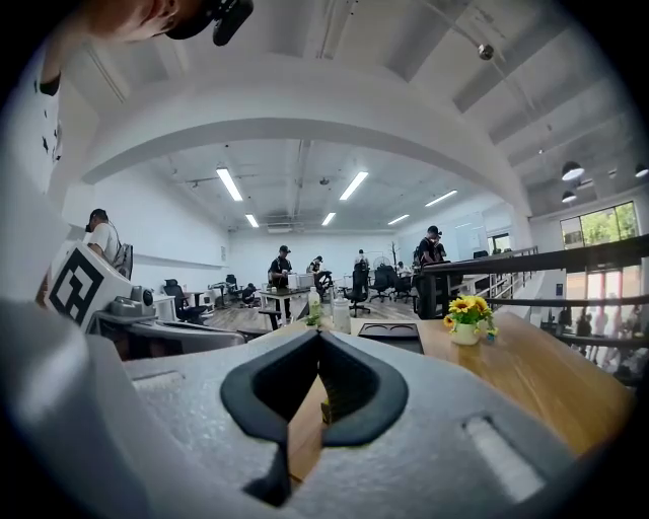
Please give distance of the spot seen at (x=387, y=332) from the surface at (x=284, y=195).

456 cm.

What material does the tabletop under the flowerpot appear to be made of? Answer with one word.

Wood

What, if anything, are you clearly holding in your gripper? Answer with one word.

Nothing

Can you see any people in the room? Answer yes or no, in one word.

Yes

i need the depth for the spot seen at (x=387, y=332)

47 cm.

